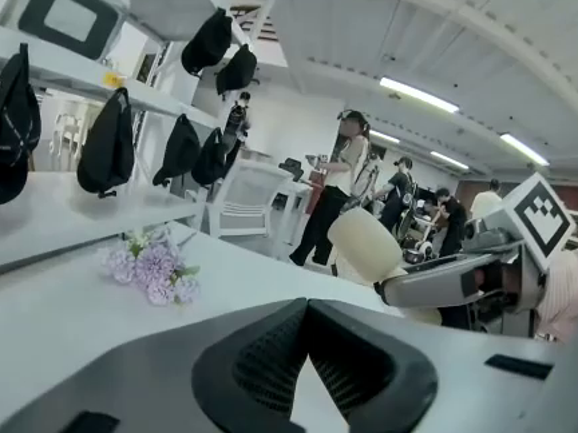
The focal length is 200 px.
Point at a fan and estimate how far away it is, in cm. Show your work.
Pixel: (361, 246)
Edges: (350, 265), (387, 230)
Size in pixels = sqrt((387 - 350)^2 + (265 - 230)^2) = 51 px
True size: about 4.4 cm
Depth = focal length * true size / size in pixels = 200 * 4.4 / 51 = 17.3 cm
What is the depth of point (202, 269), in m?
0.41
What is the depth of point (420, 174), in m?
4.50
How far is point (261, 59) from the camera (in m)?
3.32
